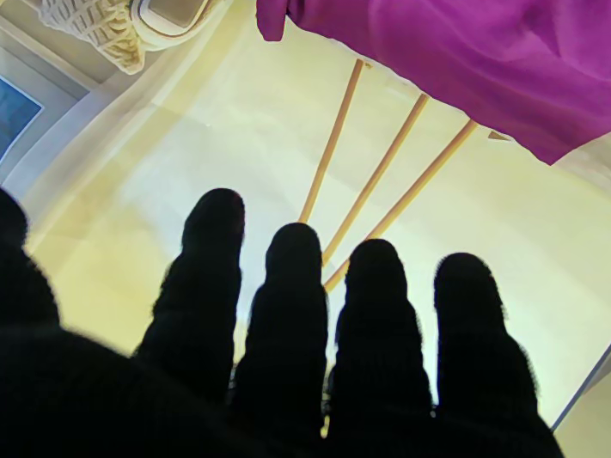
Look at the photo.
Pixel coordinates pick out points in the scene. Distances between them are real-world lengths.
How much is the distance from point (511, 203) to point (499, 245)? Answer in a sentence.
Measured in 3D, the distance from point (511, 203) to point (499, 245) is 5 centimetres.
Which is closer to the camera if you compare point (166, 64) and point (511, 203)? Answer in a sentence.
In this photo, of point (166, 64) and point (511, 203), the one closer to the camera is point (511, 203).
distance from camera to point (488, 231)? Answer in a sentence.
From the viewpoint of this photo, point (488, 231) is 56 centimetres away.
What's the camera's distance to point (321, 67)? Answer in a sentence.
Along the camera's viewing axis, point (321, 67) is 64 centimetres out.
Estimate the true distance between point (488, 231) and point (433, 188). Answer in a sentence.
Point (488, 231) and point (433, 188) sit about 8 centimetres from each other.
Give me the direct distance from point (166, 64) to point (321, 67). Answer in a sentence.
As the crow flies, point (166, 64) to point (321, 67) is 24 centimetres.
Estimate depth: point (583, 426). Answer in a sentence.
The estimated depth of point (583, 426) from the camera is 53 centimetres.
